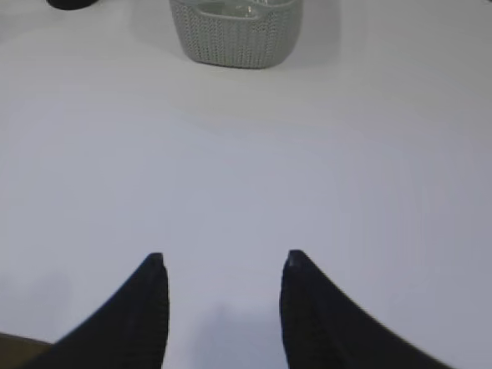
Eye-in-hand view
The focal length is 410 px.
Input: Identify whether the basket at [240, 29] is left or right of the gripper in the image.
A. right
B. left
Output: A.
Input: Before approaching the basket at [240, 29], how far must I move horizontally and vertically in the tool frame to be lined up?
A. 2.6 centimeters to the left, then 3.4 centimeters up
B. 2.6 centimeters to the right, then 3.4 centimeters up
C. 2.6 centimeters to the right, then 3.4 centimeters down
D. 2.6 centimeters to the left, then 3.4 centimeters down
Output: B.
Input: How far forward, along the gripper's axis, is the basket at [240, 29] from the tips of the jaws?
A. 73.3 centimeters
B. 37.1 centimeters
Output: B.
